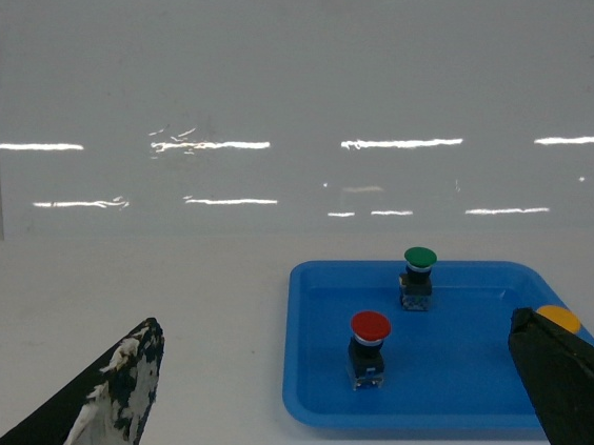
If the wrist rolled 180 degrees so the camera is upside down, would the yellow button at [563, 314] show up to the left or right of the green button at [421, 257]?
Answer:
Left
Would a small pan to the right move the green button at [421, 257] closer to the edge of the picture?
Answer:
No
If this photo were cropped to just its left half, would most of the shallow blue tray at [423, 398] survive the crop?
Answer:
No
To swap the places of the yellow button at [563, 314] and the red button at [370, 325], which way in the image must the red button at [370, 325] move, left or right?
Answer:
Right
